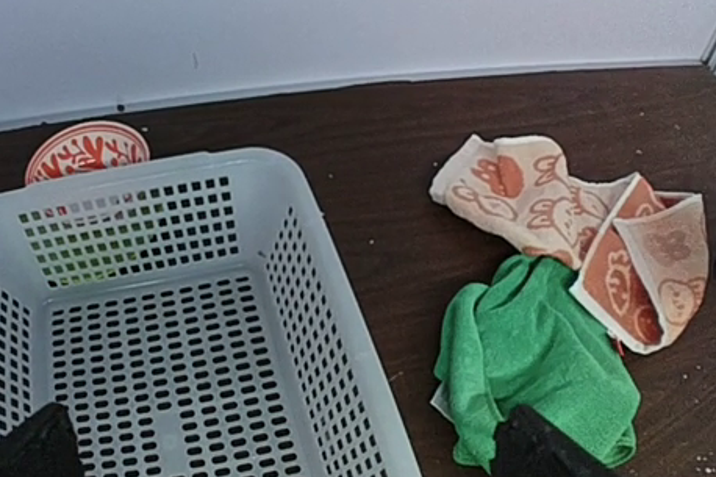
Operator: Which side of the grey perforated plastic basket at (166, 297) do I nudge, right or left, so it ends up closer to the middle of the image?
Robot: left
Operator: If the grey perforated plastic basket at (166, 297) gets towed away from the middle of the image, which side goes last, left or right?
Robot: right
